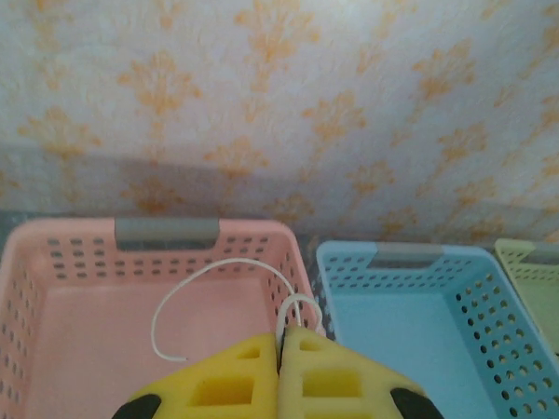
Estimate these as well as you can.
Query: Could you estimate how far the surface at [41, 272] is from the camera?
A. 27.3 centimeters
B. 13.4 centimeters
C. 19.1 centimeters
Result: A. 27.3 centimeters
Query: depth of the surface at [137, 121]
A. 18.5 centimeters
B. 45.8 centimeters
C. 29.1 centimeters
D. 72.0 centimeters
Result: C. 29.1 centimeters
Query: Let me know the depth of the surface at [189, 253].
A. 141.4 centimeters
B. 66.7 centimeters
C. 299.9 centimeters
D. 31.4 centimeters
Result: D. 31.4 centimeters
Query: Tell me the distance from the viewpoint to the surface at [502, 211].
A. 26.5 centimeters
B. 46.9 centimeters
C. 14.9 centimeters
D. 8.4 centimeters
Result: B. 46.9 centimeters
